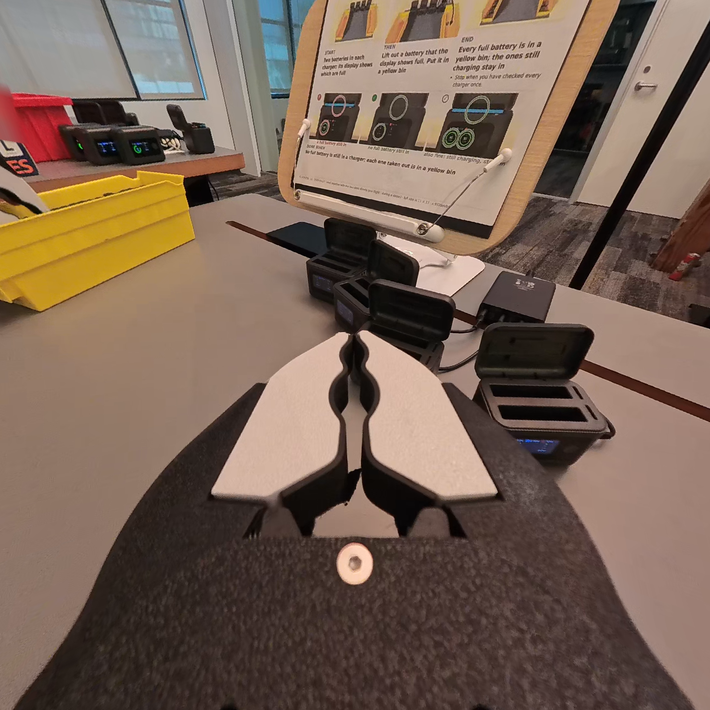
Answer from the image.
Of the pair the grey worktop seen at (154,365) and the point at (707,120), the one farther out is the point at (707,120).
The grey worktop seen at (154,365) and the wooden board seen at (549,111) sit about 42.8 cm from each other.
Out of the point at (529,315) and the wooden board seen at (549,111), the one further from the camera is the point at (529,315).
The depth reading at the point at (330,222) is 37.6 cm.
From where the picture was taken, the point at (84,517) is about 19.9 cm away.
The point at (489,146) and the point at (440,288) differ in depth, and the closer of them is the point at (489,146).
